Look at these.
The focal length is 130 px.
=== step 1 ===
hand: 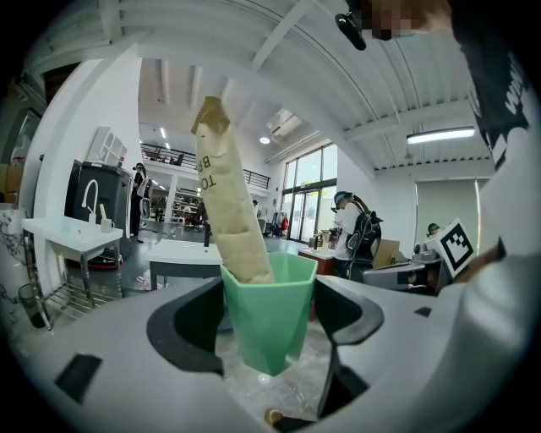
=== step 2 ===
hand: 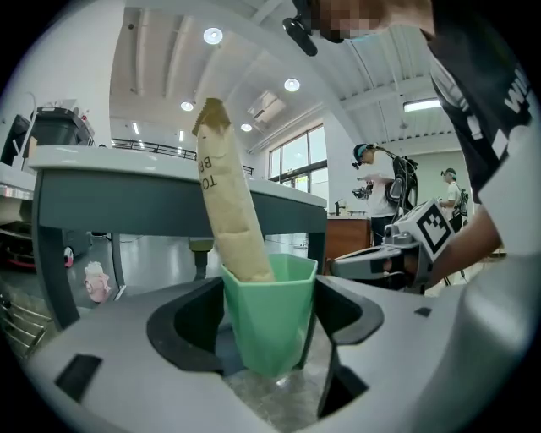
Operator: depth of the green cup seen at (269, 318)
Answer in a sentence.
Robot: In this image, the depth of the green cup seen at (269, 318) is roughly 8 cm.
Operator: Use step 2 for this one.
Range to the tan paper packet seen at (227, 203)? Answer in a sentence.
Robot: The estimated depth of the tan paper packet seen at (227, 203) from the camera is 9 cm.
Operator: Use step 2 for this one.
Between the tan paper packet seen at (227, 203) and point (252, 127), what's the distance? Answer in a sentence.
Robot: Going straight from the tan paper packet seen at (227, 203) to point (252, 127) covers 706 cm.
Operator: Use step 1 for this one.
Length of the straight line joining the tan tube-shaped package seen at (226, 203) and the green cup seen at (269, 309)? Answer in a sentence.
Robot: The segment joining the tan tube-shaped package seen at (226, 203) and the green cup seen at (269, 309) has a length of 8 cm.
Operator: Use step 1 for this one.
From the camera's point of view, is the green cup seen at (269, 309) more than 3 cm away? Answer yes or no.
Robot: yes
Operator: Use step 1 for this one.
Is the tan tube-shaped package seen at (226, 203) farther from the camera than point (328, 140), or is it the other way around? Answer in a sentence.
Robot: Of the tan tube-shaped package seen at (226, 203) and point (328, 140), the more distant from the viewpoint is point (328, 140).
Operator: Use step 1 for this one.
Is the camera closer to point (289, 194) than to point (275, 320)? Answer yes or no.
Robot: no
